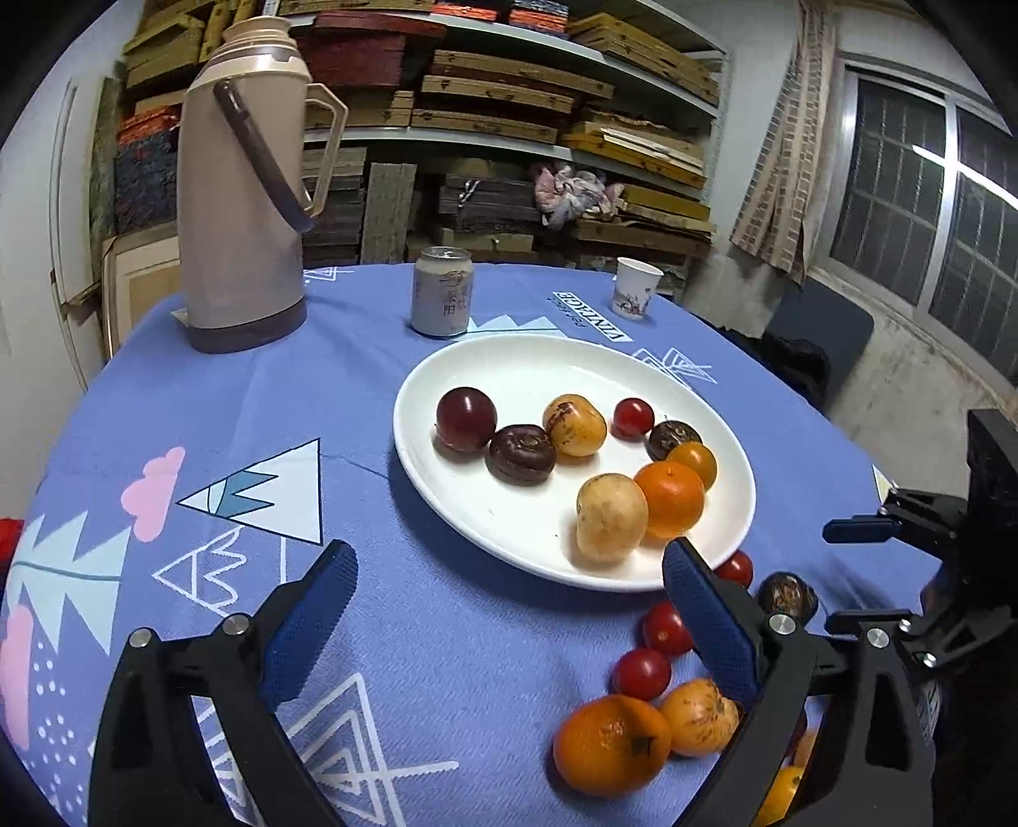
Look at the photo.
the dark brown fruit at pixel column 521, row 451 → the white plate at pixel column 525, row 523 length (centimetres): 4.3
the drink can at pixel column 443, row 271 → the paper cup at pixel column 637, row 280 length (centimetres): 30.6
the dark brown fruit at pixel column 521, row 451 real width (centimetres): 4.1
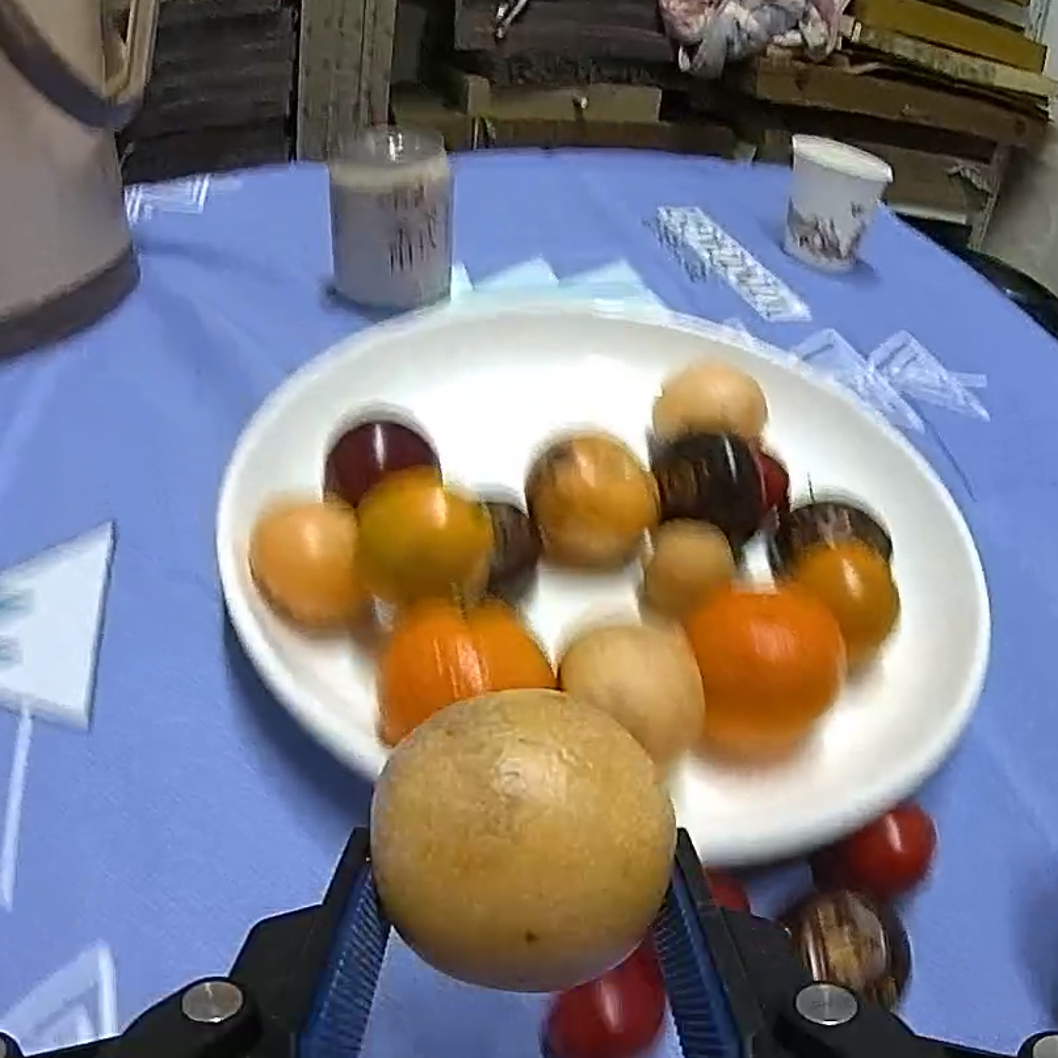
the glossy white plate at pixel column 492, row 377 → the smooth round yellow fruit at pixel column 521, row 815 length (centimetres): 26.9
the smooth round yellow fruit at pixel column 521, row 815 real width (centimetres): 3.9
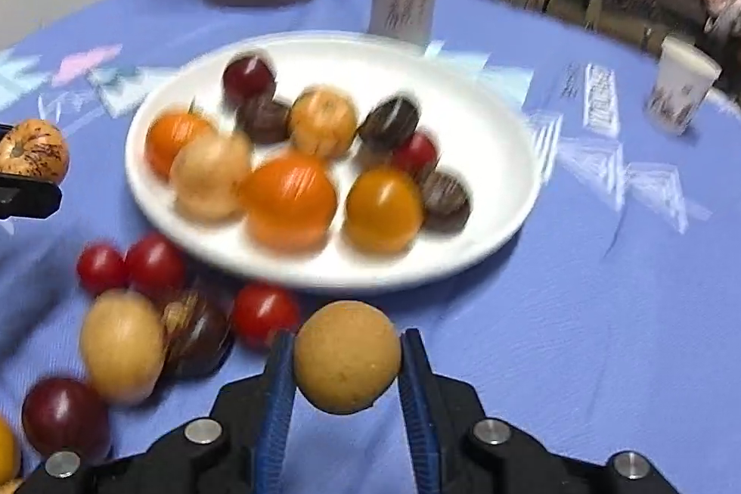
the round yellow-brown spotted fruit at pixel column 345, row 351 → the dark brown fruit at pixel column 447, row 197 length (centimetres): 15.4
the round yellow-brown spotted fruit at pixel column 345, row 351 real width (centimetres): 2.8
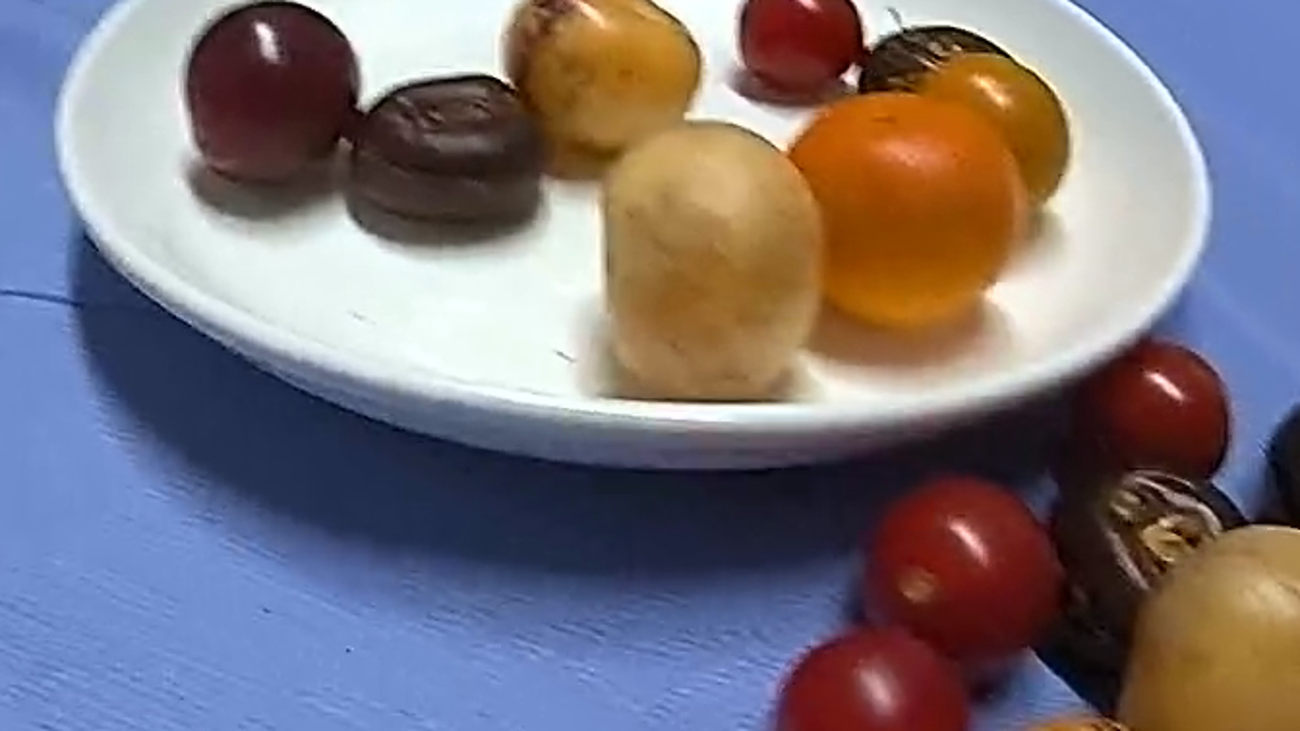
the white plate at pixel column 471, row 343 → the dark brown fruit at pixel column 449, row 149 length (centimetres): 4.2
